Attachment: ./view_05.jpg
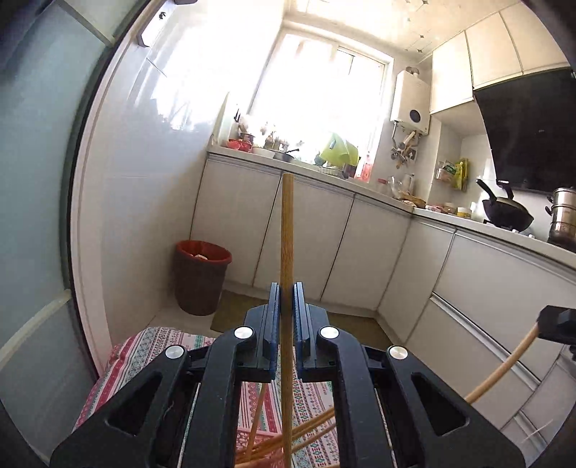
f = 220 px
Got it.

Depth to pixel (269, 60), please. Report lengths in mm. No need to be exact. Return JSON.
{"answer_mm": 1425}
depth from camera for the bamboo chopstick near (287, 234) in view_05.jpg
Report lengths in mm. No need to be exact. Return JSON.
{"answer_mm": 117}
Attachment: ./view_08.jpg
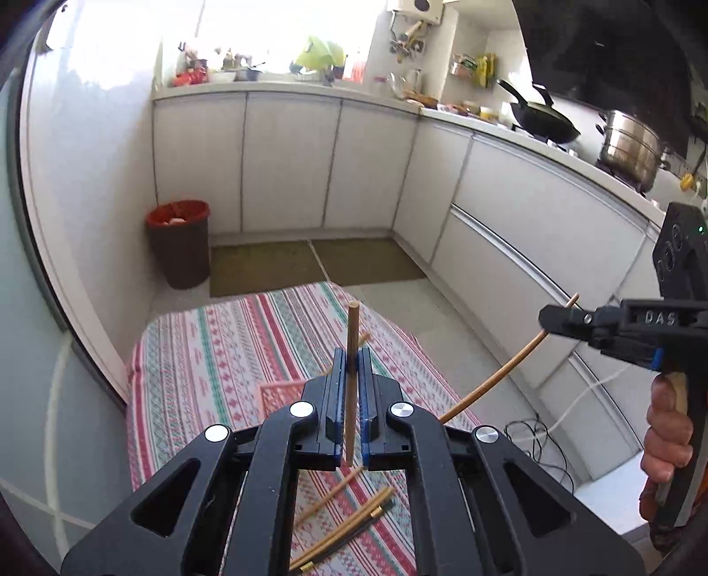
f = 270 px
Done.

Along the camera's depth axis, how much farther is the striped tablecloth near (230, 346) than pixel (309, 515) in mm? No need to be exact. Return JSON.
{"answer_mm": 202}
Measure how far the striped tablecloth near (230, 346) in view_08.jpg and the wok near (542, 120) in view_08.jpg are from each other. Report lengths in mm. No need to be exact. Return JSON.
{"answer_mm": 1188}
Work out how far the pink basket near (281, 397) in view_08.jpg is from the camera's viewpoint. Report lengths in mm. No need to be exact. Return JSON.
{"answer_mm": 419}
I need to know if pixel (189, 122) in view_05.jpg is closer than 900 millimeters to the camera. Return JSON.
{"answer": true}
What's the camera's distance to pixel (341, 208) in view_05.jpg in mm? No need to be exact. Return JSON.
{"answer_mm": 1093}
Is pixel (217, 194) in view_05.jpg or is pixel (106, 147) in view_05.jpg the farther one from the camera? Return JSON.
{"answer": "pixel (217, 194) in view_05.jpg"}
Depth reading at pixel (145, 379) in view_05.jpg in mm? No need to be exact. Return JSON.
{"answer_mm": 44}
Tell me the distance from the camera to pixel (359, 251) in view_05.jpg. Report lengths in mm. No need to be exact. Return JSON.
{"answer_mm": 1149}
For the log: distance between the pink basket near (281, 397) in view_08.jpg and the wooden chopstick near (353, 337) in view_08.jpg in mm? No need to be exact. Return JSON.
{"answer_mm": 363}
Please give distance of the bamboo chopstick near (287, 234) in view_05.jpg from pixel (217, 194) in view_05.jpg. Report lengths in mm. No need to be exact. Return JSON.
{"answer_mm": 1005}
